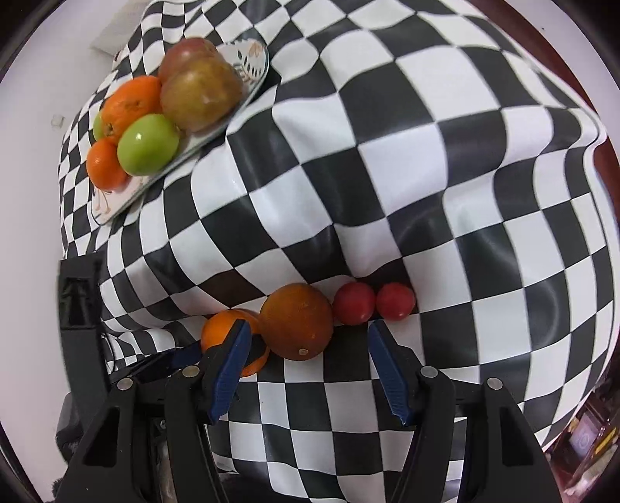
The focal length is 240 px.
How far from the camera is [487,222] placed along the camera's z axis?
0.387ft

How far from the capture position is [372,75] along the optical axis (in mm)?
92

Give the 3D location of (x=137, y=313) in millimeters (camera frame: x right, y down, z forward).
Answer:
(-172, 52, 192)

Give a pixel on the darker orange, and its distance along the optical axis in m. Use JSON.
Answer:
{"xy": [297, 320], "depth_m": 0.148}

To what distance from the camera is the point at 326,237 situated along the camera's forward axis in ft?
0.483

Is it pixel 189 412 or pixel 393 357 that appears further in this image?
pixel 393 357

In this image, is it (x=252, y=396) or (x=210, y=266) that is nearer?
(x=210, y=266)

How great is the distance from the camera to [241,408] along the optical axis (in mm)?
181

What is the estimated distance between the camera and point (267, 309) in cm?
15.6

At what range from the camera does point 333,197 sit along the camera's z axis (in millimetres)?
126

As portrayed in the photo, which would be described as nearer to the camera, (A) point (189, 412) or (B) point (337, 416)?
(A) point (189, 412)

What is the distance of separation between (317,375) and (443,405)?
0.118m

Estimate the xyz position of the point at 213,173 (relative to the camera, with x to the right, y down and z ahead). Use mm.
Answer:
(-60, -56, 136)

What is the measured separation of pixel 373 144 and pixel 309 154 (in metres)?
0.034

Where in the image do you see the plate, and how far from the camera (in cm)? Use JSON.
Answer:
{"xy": [116, 201], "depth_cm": 19.5}

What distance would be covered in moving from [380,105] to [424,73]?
0.032 m

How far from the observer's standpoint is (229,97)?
5.30 inches

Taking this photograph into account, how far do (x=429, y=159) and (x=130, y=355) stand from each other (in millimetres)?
423

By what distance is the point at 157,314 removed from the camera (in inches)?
7.58
